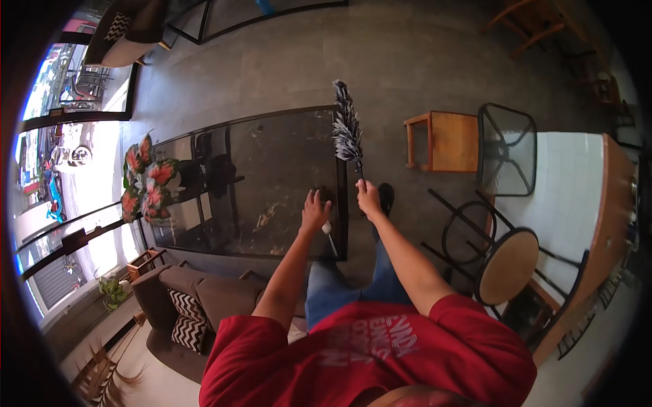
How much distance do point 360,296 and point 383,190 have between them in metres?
0.762

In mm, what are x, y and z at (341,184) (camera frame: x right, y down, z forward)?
(29, -68, 806)

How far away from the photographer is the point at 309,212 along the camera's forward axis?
0.686 m

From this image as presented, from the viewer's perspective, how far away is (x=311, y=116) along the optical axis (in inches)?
29.35

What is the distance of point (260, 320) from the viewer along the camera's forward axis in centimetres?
30.8

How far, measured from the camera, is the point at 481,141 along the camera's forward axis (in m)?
0.728

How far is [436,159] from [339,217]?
1.593 ft

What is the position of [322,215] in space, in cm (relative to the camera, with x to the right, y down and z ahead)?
(-3.6, 4.4, 68.4)

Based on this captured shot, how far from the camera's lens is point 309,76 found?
117.4cm

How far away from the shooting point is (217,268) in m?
1.492

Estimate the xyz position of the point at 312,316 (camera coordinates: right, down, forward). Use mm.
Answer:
(-66, 359, 584)

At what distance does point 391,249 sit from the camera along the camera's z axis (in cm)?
50.5

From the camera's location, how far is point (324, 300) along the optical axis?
63.0 centimetres

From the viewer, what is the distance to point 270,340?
0.888ft
